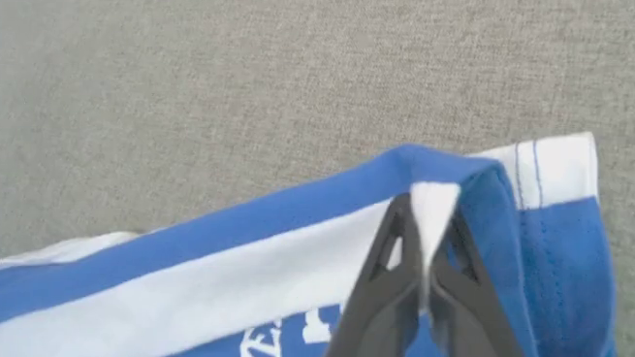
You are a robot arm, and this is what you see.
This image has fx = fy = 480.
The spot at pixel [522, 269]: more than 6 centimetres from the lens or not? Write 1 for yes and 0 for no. 1
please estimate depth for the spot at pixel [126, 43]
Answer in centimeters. 28.7 centimetres
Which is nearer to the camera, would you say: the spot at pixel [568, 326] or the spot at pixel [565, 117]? the spot at pixel [568, 326]
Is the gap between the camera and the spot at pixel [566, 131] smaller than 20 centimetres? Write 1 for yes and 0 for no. 1
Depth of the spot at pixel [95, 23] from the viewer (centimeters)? 32.0 centimetres
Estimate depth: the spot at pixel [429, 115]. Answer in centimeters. 15.4 centimetres
